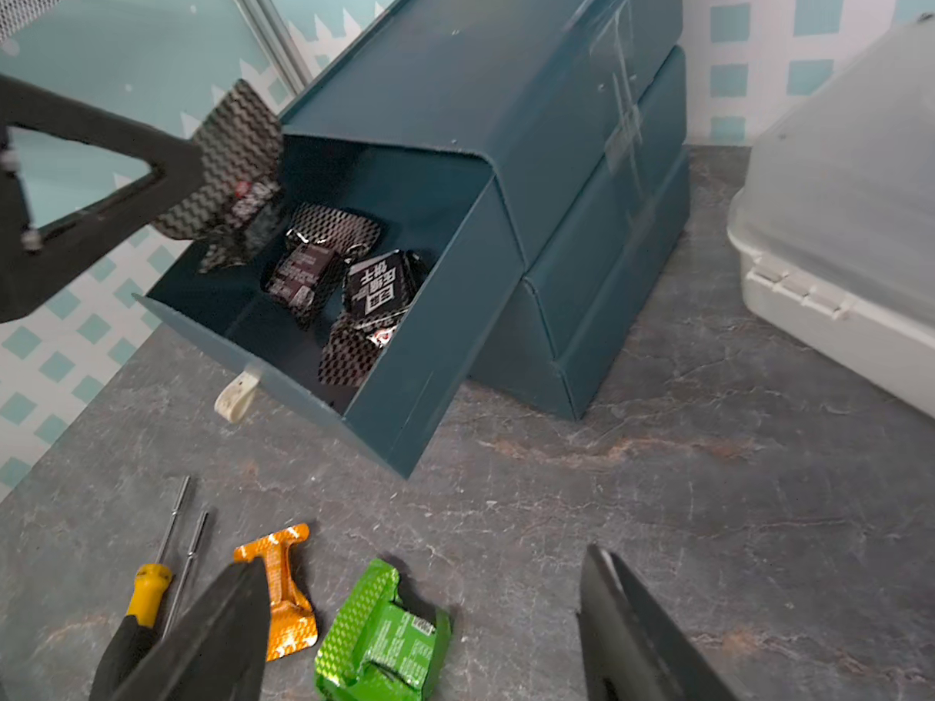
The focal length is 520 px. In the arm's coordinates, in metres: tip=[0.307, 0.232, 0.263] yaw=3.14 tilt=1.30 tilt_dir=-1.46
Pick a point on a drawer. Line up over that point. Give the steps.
Drawer: pixel (439, 330)
Where the gripper would land: below the picture
Gap right in the picture ≈ -0.014 m
Gap up in the picture ≈ 0.120 m
Picture right, in the arm's axes = (cos(yaw), sin(yaw)) = (cos(3.14), sin(3.14)) = (-1.000, 0.002)
Picture up, in the arm's axes = (-sin(yaw), cos(yaw)) = (-0.002, -1.000)
Move = gap right × picture right + gap up × picture up = -0.014 × (-1.000, 0.002) + 0.120 × (-0.002, -1.000) = (0.014, -0.120) m
New position = tip + move = (0.307, 0.232) + (0.014, -0.120) = (0.321, 0.112) m
Distance to move = √(0.014² + (-0.120)²) = 0.121 m
Lined up to begin with (within 0.02 m)? 0.121 ≥ 0.02, so no
